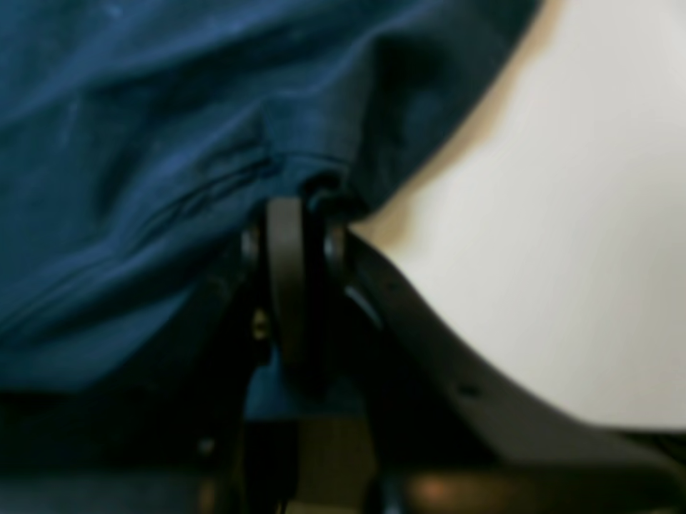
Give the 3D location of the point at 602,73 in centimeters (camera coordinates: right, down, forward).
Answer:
(7.2, -5.2, 11.7)

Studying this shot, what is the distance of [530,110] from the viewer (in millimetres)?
117

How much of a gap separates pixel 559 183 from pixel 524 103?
25 mm

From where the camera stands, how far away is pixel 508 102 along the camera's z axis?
4.62 inches

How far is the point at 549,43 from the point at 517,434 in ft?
0.370

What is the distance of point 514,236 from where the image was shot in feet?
0.381

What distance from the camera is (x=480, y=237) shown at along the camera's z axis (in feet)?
0.382

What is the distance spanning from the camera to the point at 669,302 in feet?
0.381

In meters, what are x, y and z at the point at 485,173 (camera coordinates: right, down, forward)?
(0.041, -0.024, 0.117)

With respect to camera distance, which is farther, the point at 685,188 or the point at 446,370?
the point at 685,188

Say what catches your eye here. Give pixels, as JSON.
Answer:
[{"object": "t-shirt", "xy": [63, 143]}]

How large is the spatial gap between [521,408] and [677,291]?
0.091 m

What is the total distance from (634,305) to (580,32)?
79 mm

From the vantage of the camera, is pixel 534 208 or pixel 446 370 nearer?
pixel 446 370

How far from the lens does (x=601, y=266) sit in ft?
0.381

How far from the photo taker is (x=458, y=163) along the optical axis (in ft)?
0.385

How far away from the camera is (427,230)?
0.117 meters
